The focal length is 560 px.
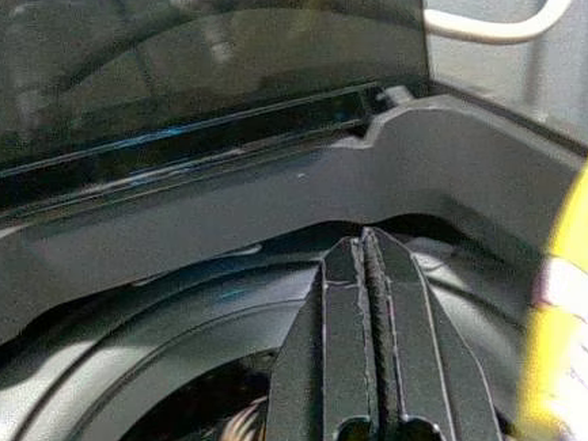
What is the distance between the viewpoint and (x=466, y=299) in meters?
0.425

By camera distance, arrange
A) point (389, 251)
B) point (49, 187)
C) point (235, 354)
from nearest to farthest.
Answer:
point (389, 251), point (49, 187), point (235, 354)

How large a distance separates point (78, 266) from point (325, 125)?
0.197 m

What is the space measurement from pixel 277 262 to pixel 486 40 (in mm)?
242

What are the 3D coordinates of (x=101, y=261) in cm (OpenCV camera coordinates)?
(-13.0, 2.7, 37.3)

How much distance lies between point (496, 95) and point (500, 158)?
6.2cm

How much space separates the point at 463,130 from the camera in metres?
0.380

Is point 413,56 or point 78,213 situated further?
point 413,56

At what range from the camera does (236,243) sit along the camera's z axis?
0.405m

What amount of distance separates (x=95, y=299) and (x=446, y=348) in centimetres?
40.6

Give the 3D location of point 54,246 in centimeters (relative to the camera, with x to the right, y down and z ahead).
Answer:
(-15.3, 1.6, 35.4)

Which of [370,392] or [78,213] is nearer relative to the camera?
[370,392]

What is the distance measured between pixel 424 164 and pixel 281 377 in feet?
1.143

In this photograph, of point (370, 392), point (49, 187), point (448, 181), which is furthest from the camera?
point (448, 181)

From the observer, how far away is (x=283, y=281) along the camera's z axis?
45.8 cm

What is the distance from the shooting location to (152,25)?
13.59 inches

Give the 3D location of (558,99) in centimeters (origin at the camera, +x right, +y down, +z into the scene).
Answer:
(34.5, -15.8, 71.0)

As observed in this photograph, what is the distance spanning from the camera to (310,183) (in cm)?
39.8

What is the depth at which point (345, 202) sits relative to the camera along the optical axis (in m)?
0.414

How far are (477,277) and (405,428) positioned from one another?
1.228ft

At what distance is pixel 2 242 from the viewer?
0.335 m

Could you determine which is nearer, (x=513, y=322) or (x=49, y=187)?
(x=49, y=187)

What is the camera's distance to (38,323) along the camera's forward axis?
1.384ft
